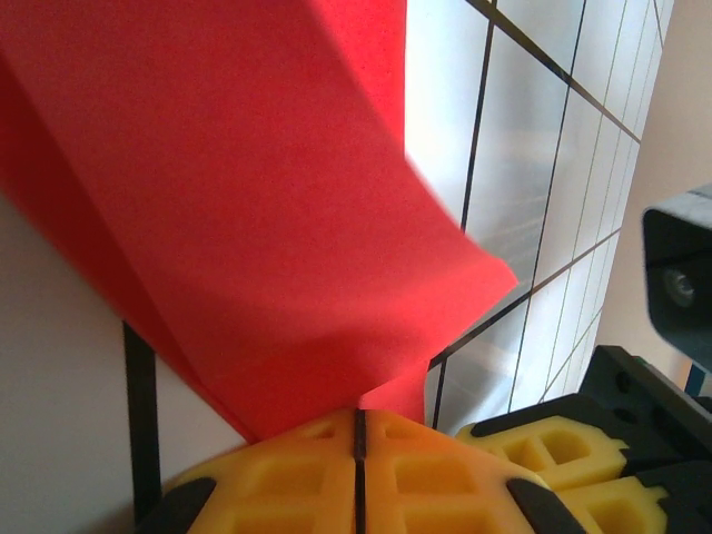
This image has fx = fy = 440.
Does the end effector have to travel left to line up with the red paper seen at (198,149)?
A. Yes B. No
A
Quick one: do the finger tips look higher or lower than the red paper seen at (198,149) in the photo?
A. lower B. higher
A
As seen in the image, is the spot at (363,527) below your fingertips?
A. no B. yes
B
